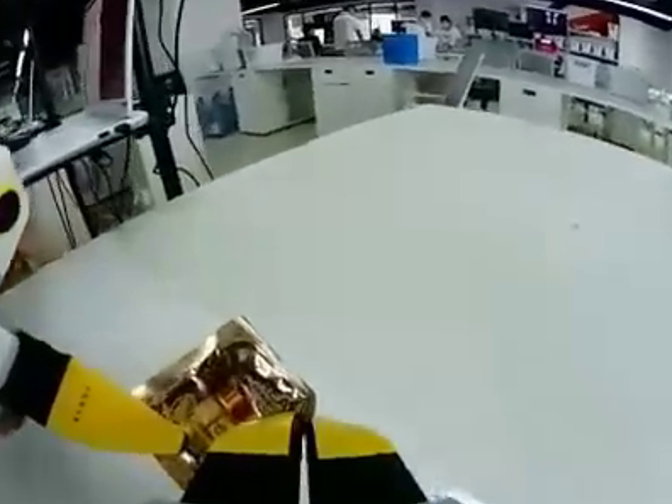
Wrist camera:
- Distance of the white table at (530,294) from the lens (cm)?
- 26.6 cm, roughly.
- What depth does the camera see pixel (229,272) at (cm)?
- 32.1 cm.
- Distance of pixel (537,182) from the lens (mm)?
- Approximately 462 mm.
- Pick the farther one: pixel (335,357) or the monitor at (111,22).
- It would be the monitor at (111,22).
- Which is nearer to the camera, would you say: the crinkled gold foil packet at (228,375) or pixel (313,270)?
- The nearer one is the crinkled gold foil packet at (228,375).
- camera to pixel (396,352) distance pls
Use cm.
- 23.0 cm.
